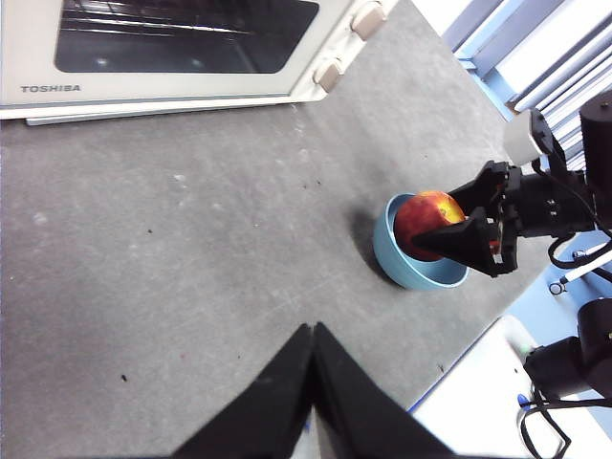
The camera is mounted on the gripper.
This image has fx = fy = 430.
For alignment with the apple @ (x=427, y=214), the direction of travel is right.
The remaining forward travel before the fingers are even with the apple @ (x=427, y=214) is 33.3cm.
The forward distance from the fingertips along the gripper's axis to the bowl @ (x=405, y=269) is 30.1cm.
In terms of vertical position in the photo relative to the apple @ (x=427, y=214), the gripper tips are further down.
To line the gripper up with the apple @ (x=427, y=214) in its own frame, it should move 12.0cm to the right and 7.5cm down.
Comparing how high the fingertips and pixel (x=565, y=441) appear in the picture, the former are higher.
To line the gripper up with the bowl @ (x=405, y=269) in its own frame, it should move 9.4cm to the right and 12.4cm down.
